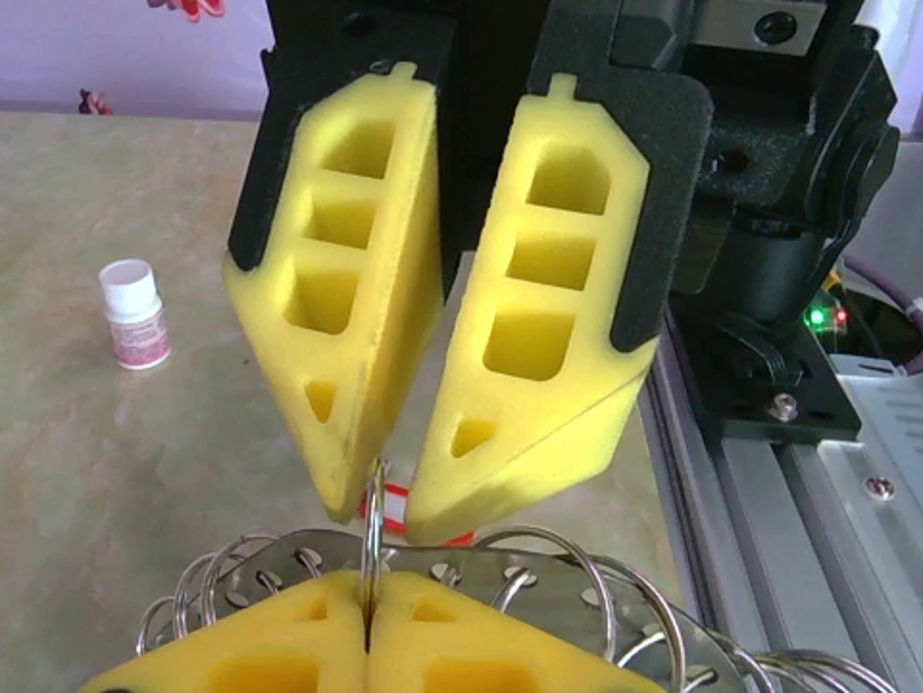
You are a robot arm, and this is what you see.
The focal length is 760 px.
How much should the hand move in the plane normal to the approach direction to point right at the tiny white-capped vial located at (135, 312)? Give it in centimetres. Aligning the claw with the tiny white-capped vial located at (135, 312) in the gripper's own frame takes 11.6 cm left and 10.1 cm down.
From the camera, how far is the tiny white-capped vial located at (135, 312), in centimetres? The depth at the tiny white-capped vial located at (135, 312) is 37.1 cm.
